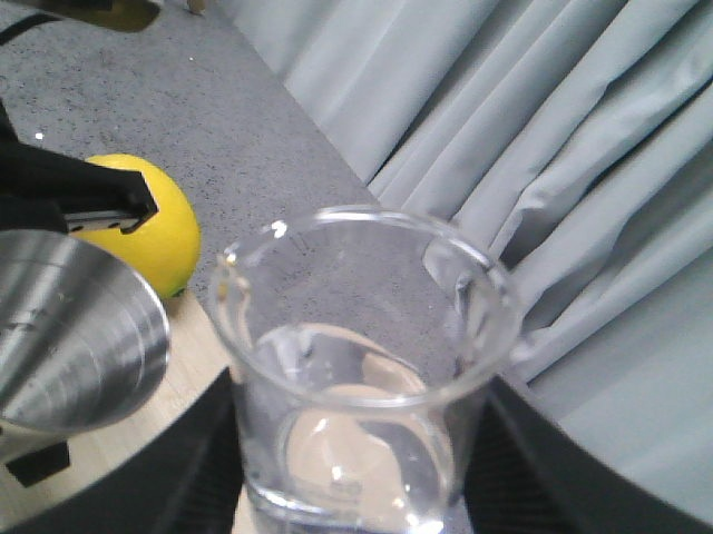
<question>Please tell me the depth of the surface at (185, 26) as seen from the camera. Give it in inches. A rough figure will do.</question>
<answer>Around 26 in.</answer>
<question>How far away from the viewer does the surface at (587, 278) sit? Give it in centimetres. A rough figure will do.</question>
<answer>Around 53 cm.</answer>
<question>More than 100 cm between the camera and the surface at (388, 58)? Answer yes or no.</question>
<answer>no</answer>
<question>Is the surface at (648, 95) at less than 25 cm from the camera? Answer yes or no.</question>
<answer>no</answer>
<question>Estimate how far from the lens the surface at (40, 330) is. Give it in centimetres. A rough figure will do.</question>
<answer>Somewhere near 13 cm.</answer>
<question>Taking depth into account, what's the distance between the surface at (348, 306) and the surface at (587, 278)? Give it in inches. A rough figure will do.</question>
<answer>I'd say 19 in.</answer>
